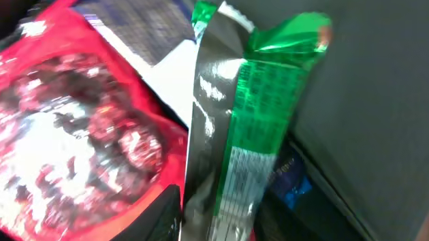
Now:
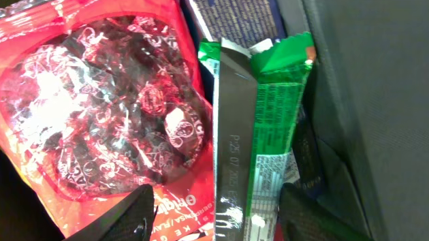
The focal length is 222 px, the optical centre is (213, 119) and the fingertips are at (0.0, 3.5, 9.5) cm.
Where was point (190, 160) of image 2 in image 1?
[155, 176]
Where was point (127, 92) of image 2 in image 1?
[76, 128]
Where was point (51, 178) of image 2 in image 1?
[29, 225]
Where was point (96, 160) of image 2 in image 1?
[65, 197]
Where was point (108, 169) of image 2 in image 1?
[83, 202]
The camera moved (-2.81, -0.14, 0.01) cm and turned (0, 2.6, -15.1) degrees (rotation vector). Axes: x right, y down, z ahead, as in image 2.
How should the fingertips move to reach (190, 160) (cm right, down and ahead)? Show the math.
In image 1: (155, 176)
Lens distortion: small
Corrected for the turn = (155, 176) rotated by (0, -2.6, 15.1) degrees = (131, 158)
Shift in x = 131 - 190 = -59 px
Pixels from centre = 131 - 213 = -82 px
Depth = (focal length * move right - pixels from centre * move ahead) / shift = (222 * (-2.81) - (-82) * 0.01) / (-59) = (-623.82 - (-0.82)) / (-59) = -623 / (-59) = 10.6 cm
Right of the camera = (x - centre x) * depth / focal length = (190 - 213) * 10.6 / 222 = -1.1 cm
Down from the camera = (y - centre y) * depth / focal length = (160 - 119) * 10.6 / 222 = 2.0 cm
Offset = (right, down, depth) - fingertips = (-1.1, 2.0, 10.6) - (0.0, 3.5, 9.5) = (-1.1, -1.5, 1.1) cm
Between the fingers? no
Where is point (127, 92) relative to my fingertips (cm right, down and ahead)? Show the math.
In image 1: (76, 128)
Lens distortion: small
Corrected for the turn = (76, 128) rotated by (0, -2.6, 15.1) degrees = (64, 90)
Shift in x = 64 - 127 = -63 px
Pixels from centre = 64 - 213 = -149 px
Depth = (focal length * move right - pixels from centre * move ahead) / shift = (222 * (-2.81) - (-149) * 0.01) / (-63) = (-623.82 - (-1.49)) / (-63) = -622.33 / (-63) = 9.9 cm
Right of the camera = (x - centre x) * depth / focal length = (127 - 213) * 9.9 / 222 = -3.8 cm
Down from the camera = (y - centre y) * depth / focal length = (92 - 119) * 9.9 / 222 = -1.2 cm
Offset = (right, down, depth) - fingertips = (-3.8, -1.2, 9.9) - (0.0, 3.5, 9.5) = (-3.8, -4.7, 0.4) cm
Between the fingers? no
